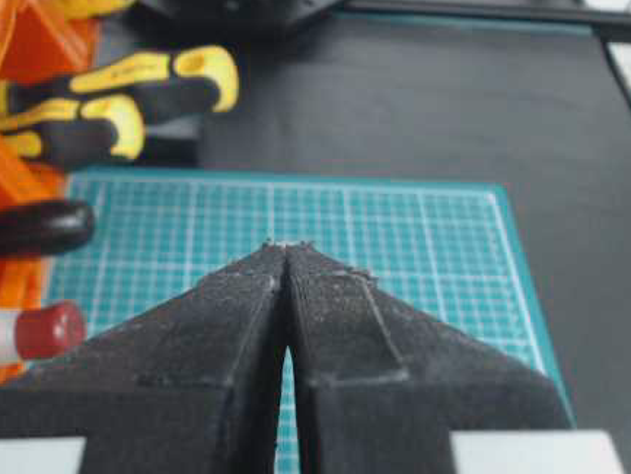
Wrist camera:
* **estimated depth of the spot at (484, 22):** 75.8 cm
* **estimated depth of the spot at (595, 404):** 48.5 cm
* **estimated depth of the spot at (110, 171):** 57.6 cm
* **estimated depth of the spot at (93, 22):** 44.0 cm
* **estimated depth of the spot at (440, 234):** 56.6 cm
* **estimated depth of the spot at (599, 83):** 71.2 cm
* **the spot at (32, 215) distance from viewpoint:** 30.4 cm
